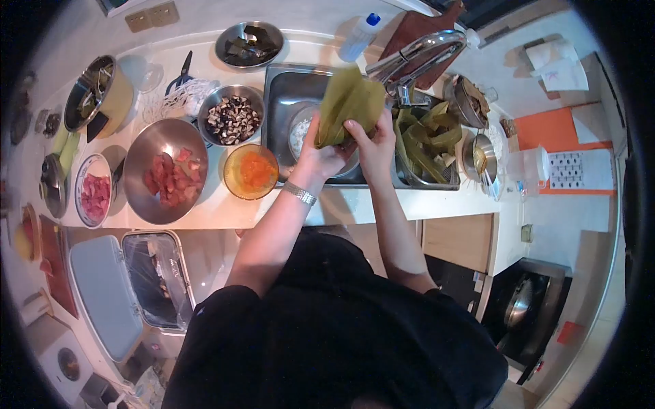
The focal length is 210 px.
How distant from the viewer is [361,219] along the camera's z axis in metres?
0.587

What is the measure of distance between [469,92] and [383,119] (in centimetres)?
59.8

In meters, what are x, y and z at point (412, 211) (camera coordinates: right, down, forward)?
(0.306, 0.020, 0.656)

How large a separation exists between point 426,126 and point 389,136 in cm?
59.9

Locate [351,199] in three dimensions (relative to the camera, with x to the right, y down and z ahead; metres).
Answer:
(0.084, -0.018, 0.573)

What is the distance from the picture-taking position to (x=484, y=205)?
77.6cm

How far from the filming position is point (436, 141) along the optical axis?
71.5cm

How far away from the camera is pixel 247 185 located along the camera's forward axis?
0.487 metres

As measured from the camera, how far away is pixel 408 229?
36.6 centimetres

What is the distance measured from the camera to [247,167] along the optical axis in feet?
1.565

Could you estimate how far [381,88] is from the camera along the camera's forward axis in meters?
0.251

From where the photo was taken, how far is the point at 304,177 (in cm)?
34.3

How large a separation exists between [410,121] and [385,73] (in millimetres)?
414

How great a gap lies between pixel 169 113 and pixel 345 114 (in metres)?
0.492

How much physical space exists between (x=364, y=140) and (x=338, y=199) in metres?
0.265

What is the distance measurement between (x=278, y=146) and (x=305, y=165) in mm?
478

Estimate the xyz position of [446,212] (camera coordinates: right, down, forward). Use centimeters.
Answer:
(49.0, 2.9, 71.4)

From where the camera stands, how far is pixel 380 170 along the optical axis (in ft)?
1.083
